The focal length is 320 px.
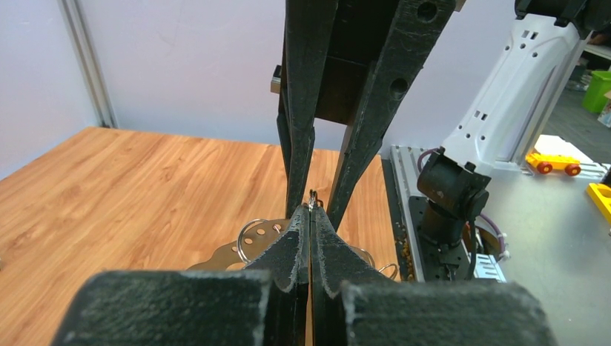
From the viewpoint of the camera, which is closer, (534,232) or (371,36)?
(371,36)

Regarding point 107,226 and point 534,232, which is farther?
point 534,232

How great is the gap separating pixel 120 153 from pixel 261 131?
1.029ft

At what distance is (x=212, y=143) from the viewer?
0.746 m

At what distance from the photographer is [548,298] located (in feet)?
1.402

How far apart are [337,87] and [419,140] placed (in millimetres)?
666

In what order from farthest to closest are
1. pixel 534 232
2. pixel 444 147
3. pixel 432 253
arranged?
pixel 534 232
pixel 432 253
pixel 444 147

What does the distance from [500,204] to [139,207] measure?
65.7 cm

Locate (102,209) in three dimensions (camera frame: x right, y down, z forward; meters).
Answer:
(-0.337, 0.060, 0.537)

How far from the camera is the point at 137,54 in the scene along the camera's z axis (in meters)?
0.739

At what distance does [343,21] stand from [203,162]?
0.580 metres

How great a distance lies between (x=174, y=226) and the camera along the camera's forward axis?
1.686 ft

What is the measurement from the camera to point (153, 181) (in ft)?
2.005

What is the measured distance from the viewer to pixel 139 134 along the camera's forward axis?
76.5 cm

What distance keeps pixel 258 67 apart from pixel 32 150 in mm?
488

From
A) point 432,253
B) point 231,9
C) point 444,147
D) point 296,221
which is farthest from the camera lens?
point 231,9

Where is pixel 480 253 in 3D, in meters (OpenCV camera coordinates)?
(0.282, 0.130, 0.505)

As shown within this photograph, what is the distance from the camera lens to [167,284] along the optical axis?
3.4cm

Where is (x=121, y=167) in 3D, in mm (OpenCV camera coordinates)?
(-365, -10, 644)

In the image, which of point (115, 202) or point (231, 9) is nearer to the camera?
point (115, 202)

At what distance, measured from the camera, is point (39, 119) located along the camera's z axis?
2.164ft

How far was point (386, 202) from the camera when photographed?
23.33 inches

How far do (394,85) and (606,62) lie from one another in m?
5.127
